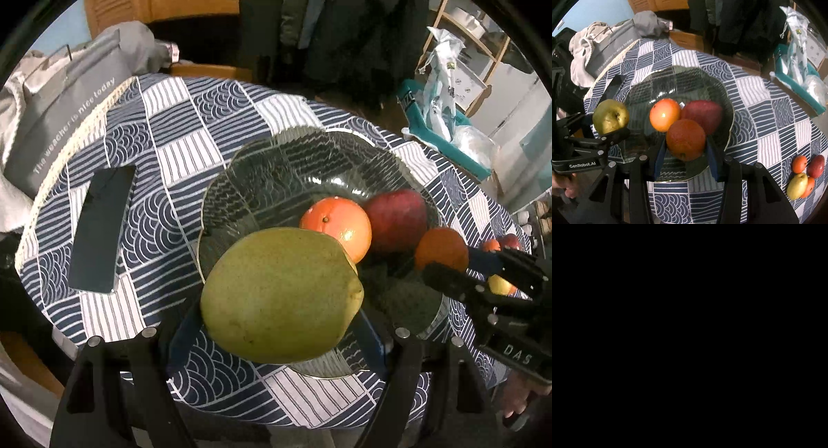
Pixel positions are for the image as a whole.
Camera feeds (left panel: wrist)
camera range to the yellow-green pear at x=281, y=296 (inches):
3
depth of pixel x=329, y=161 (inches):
9
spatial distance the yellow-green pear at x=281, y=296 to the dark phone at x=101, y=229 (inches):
9
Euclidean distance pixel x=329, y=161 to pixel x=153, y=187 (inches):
8
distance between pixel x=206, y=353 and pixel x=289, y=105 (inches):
12
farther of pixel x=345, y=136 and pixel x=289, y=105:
pixel x=289, y=105
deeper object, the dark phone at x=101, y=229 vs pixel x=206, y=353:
dark phone at x=101, y=229
